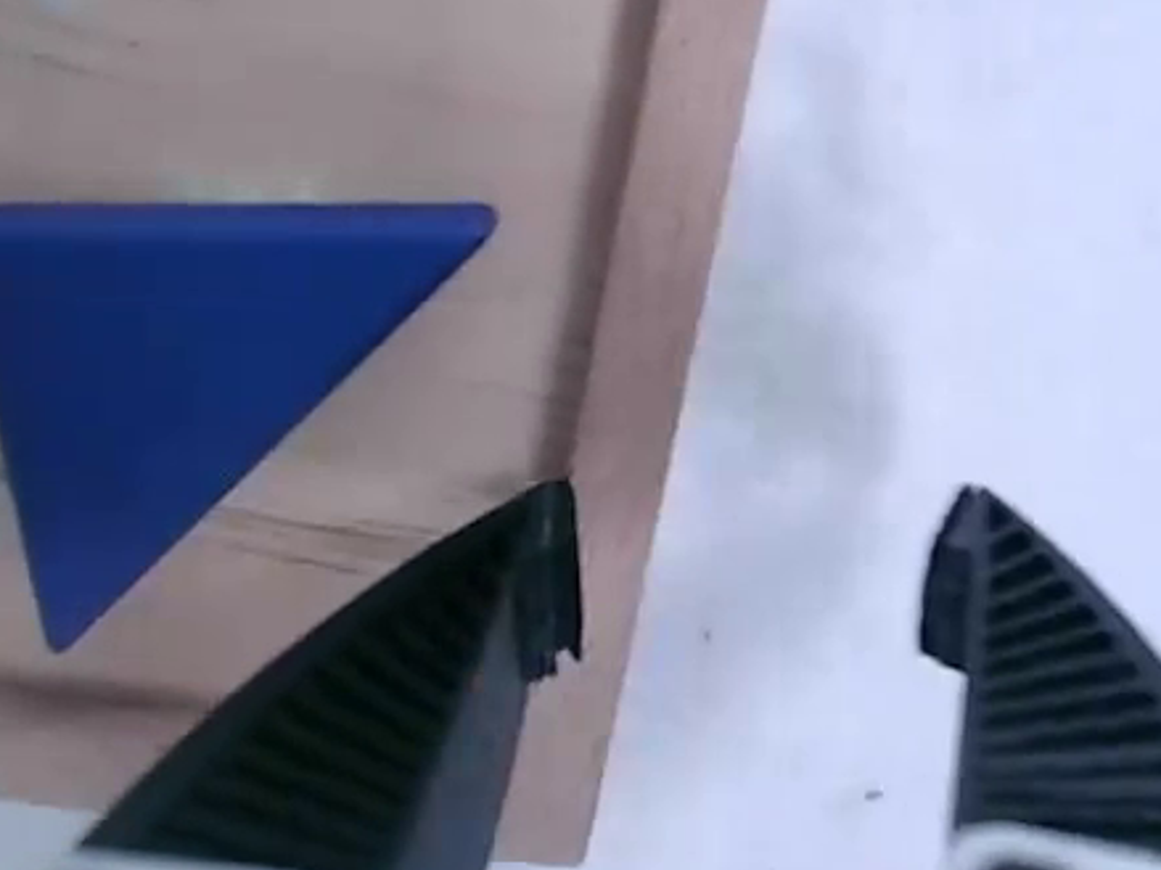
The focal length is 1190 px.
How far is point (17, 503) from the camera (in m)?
0.13
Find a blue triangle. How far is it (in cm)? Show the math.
Pixel: (154, 339)
Opposite edges: (52, 204), (279, 437)
Apparent size = √((279 - 52)² + (437 - 204)²) = 325 px
Actual size ≈ 3.4 cm
Distance = focal length × actual size / apparent size = 1190 × 3.4 / 325 = 12.4 cm
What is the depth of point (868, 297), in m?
0.13
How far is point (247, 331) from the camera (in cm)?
12.9
